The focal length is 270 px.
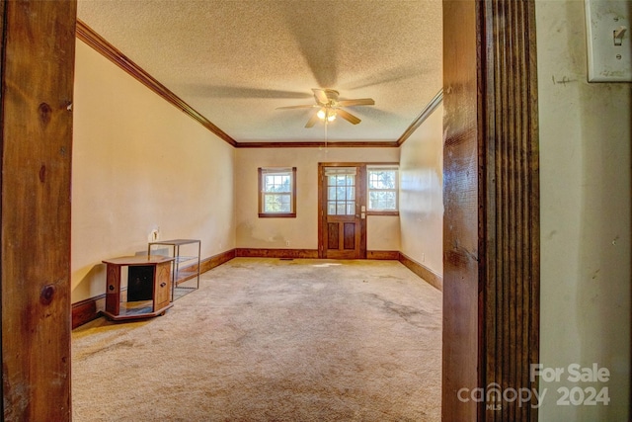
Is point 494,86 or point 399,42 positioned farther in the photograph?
point 399,42

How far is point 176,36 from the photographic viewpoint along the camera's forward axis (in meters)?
2.44

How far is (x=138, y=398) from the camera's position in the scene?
148 cm

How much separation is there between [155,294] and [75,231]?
2.87 ft

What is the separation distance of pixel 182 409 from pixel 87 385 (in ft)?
2.16

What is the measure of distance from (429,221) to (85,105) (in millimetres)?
4311

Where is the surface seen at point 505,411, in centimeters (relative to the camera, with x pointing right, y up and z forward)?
(34, -36, 49)

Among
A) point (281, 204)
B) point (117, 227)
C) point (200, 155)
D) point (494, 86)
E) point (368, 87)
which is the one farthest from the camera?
point (281, 204)

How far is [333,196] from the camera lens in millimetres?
6273

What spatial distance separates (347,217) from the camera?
6.20 meters

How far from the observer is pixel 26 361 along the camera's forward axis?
0.51 metres

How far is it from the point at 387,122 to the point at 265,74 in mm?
2483

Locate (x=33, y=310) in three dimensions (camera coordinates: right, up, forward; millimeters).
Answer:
(-544, -192, 526)

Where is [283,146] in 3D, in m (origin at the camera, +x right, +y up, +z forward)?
(-0.74, 1.48, 6.31)

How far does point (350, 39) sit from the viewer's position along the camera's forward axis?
8.03ft

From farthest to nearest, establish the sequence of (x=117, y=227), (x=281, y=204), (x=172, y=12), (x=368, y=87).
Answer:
(x=281, y=204), (x=368, y=87), (x=117, y=227), (x=172, y=12)

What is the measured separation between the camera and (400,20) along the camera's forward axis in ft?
7.22

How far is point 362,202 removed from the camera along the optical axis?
20.1ft

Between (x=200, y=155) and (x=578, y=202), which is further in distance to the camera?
(x=200, y=155)

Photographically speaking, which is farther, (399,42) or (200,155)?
(200,155)

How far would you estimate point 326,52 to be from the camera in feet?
8.71

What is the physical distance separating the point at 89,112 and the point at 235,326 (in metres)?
2.37

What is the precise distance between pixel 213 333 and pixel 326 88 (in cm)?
293
